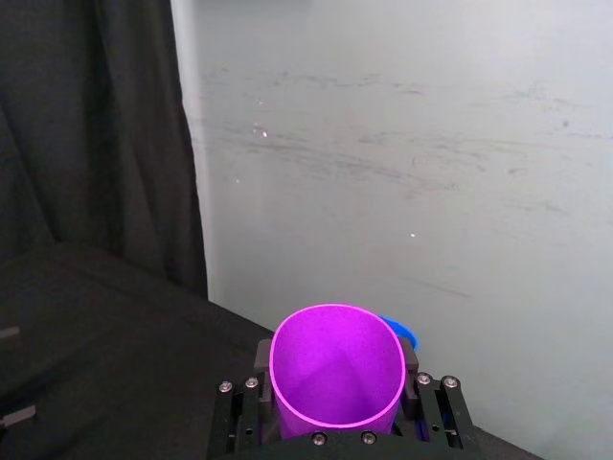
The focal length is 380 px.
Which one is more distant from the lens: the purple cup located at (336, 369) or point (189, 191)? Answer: Point (189, 191) is further.
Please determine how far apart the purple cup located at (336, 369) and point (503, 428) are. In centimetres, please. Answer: Approximately 71.3 centimetres.
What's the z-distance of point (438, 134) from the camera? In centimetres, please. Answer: I'd estimate 57.4 centimetres.
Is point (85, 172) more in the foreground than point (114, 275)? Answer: No.
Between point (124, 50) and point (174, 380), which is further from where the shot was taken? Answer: Point (124, 50) is more distant.
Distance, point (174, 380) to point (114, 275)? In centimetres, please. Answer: Somewhere around 27.8 centimetres.
